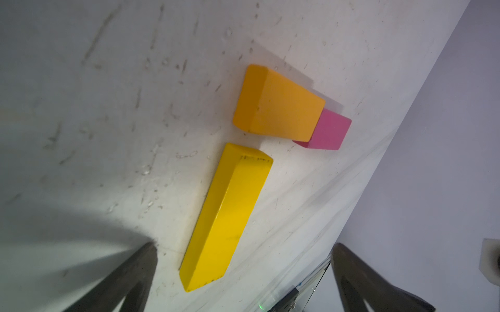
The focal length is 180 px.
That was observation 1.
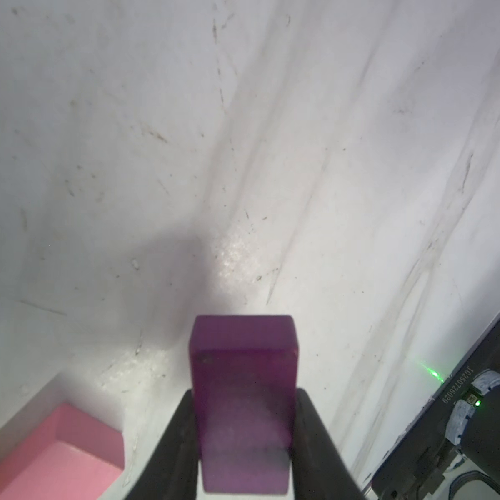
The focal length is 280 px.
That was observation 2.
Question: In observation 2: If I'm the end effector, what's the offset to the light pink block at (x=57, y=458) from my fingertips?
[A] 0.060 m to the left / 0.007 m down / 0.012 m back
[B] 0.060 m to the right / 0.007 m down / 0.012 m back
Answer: [A] 0.060 m to the left / 0.007 m down / 0.012 m back

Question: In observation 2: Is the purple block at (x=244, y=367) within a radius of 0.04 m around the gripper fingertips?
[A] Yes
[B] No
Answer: [A] Yes

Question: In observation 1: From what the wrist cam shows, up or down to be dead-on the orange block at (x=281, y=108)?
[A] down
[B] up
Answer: [B] up

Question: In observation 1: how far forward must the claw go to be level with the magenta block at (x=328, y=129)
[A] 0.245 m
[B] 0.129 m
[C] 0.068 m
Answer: [C] 0.068 m

